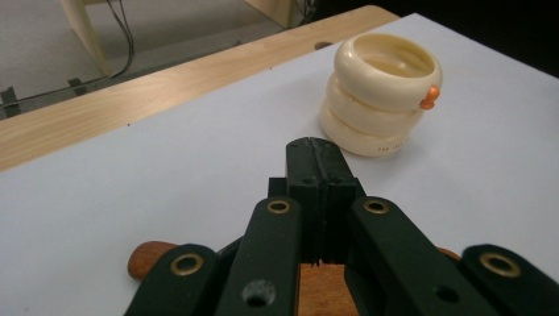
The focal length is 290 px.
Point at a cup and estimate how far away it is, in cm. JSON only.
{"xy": [379, 92], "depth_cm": 24.8}
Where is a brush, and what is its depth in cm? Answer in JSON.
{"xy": [323, 291], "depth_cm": 21.5}
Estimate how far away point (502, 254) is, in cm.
5.9
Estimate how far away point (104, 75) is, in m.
1.464
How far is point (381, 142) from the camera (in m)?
0.288
